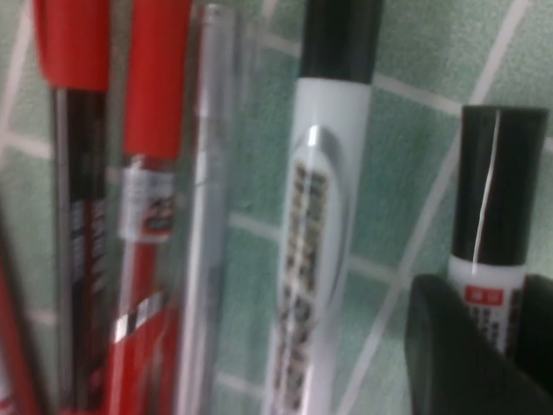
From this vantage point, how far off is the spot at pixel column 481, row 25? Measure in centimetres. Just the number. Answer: 12.6
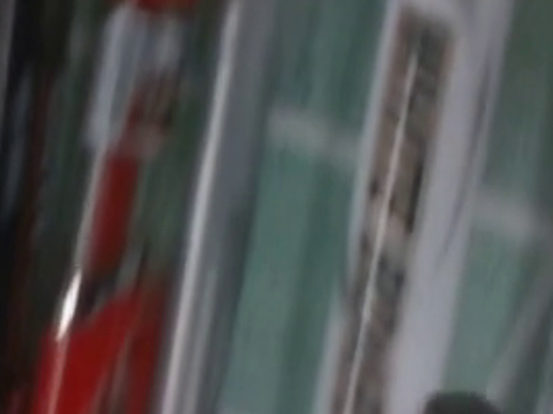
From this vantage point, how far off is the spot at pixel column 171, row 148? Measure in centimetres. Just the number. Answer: 17.0
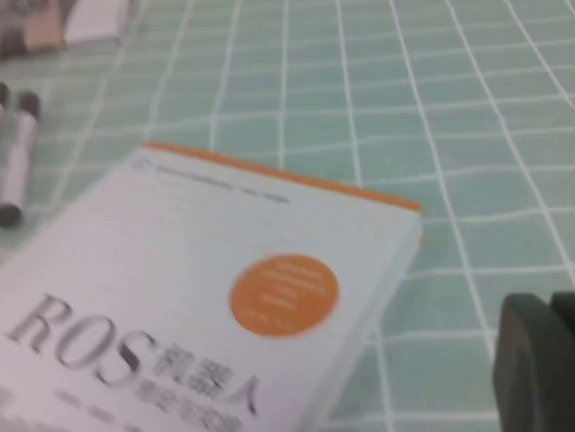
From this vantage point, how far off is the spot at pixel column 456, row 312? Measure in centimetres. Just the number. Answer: 32.0
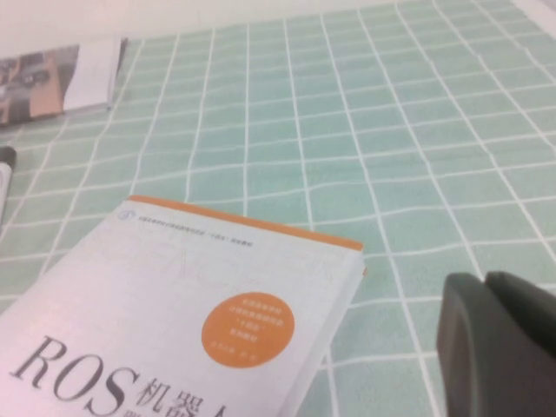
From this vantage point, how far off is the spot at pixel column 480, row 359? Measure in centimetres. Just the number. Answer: 8.3
